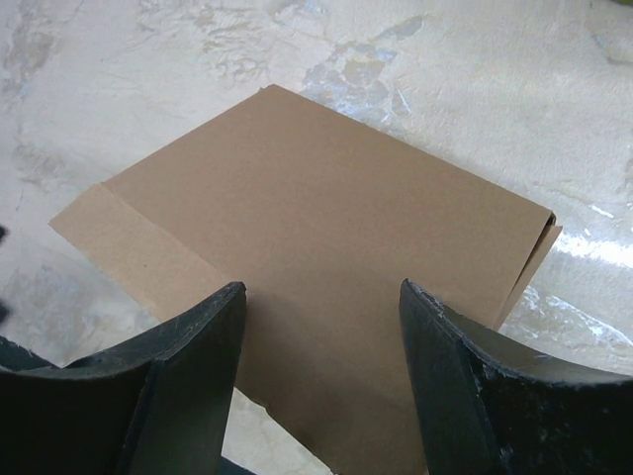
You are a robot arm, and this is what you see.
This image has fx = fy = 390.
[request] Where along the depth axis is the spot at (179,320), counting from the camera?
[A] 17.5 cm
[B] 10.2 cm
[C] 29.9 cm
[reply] [B]
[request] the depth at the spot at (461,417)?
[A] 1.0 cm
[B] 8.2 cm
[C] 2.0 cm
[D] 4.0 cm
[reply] [B]
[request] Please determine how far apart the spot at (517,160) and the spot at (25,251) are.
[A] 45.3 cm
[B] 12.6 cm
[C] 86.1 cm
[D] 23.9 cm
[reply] [A]
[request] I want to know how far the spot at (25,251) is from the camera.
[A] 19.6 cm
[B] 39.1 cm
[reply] [B]
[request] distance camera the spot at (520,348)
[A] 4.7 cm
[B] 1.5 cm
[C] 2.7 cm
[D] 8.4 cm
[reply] [D]
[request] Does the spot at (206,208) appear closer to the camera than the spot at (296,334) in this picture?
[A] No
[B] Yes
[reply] [A]
